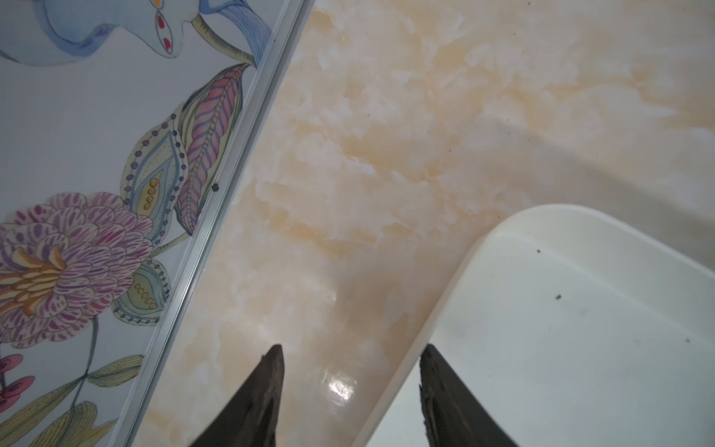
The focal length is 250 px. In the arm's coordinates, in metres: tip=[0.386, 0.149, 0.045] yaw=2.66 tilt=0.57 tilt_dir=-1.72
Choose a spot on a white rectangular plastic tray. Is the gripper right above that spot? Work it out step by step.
White rectangular plastic tray: at (569, 323)
Spot straight below the gripper: (369, 325)
Gap right in the image ≈ 0.090 m
Gap up in the image ≈ 0.007 m
Image right, in the arm's axes = (cos(yaw), sin(yaw)) = (cos(2.66), sin(2.66)) = (-0.886, 0.463)
Image up, in the arm's axes = (-sin(yaw), cos(yaw)) = (-0.463, -0.886)
Move = gap right × image right + gap up × image up = 0.090 × (-0.886, 0.463) + 0.007 × (-0.463, -0.886) = (-0.083, 0.035) m
Goal = tip + move = (0.386, 0.149) + (-0.083, 0.035) = (0.303, 0.184) m
Distance to move = √((-0.083)² + 0.035²) = 0.090 m
Lined up (within 0.02 m)? 0.090 ≥ 0.02, so no
